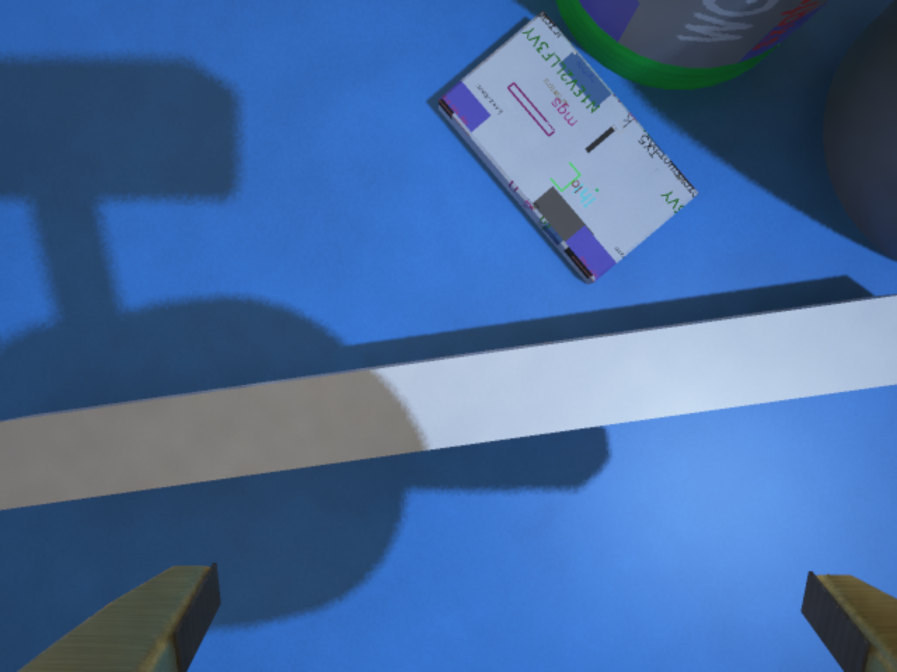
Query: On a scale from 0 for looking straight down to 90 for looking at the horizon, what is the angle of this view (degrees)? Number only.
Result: 0
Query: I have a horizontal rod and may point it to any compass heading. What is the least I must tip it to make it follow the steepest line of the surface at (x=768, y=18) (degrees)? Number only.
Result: 90
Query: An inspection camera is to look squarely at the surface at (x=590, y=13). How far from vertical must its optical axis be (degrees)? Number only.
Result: 89
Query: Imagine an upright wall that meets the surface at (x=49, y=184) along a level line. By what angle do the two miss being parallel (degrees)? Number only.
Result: 90
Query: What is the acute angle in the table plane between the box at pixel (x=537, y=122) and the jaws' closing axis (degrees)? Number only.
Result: 49
